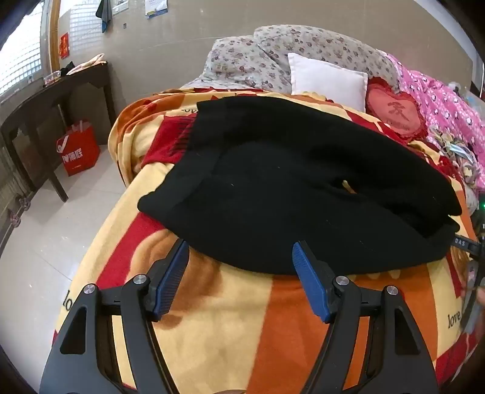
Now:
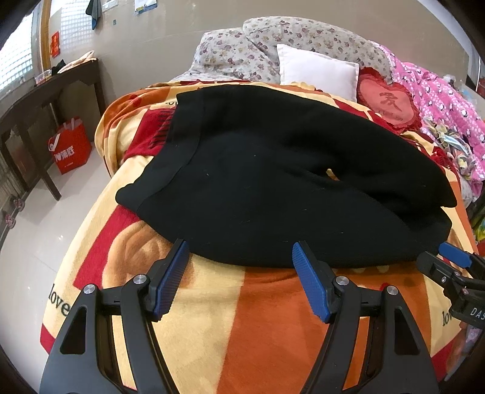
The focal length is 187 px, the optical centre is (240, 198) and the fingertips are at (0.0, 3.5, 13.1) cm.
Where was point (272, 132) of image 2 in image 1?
[292, 144]
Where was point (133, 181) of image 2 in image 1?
[154, 189]
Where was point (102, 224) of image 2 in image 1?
[123, 231]
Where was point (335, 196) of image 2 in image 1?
[352, 208]
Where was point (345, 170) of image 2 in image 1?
[362, 183]
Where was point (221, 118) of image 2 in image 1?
[243, 128]
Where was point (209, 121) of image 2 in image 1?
[231, 131]
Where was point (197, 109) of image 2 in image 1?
[218, 119]
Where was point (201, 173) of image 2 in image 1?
[226, 183]
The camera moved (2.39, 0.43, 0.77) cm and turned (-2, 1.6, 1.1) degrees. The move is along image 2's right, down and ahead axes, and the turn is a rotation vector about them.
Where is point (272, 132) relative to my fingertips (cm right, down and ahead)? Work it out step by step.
Match in image 1: (292, 144)
Lens distortion: too large to triangulate
Depth by eye: about 26.9 cm
Right of the camera: about 4.8 cm
Down from the camera: about -10.0 cm
From the fingertips = (right, down, depth) - fingertips = (4.8, -10.0, 26.9) - (0.0, 3.5, 13.1) = (4.8, -13.5, 13.8) cm
Would closing now pinch that exact spot? no
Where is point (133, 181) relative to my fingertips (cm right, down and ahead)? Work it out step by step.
Match in image 1: (154, 189)
Lens distortion: too large to triangulate
Depth by eye: about 24.6 cm
Right of the camera: about -15.9 cm
Down from the camera: about -2.5 cm
From the fingertips = (right, down, depth) - fingertips = (-15.9, -2.5, 24.6) - (0.0, 3.5, 13.1) = (-15.9, -6.0, 11.5) cm
Would closing now pinch that exact spot? no
